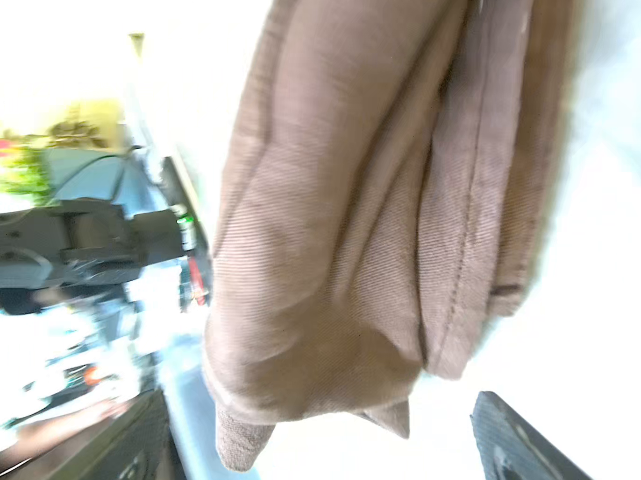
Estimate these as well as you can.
Quick one: depth of the spot at pixel (568, 16)? (Unit: centimeters) Digits only. 11.2
Estimate, in the real 3D scene, the distance from the spot at pixel (568, 16) to the spot at pixel (538, 300). (Unit: centimeters) Digits only. 10.3
What's the camera's distance to the spot at pixel (256, 386)? (Unit: centimeters) Digits only. 13.4
What depth would a depth sensor at the camera report for the spot at pixel (537, 479)? (Unit: centimeters) Digits only. 7.2
